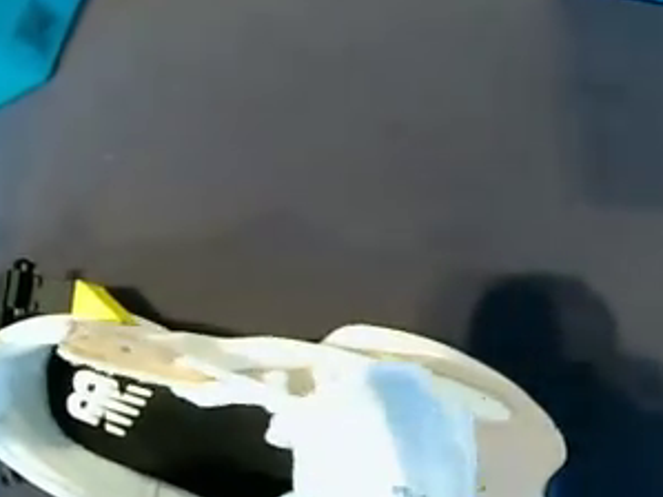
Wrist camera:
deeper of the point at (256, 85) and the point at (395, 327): The point at (256, 85).
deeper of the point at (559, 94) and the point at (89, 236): The point at (89, 236).
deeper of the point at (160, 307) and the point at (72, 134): The point at (72, 134).
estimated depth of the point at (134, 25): 32.7 centimeters.
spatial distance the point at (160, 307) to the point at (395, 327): 14.0 centimeters.
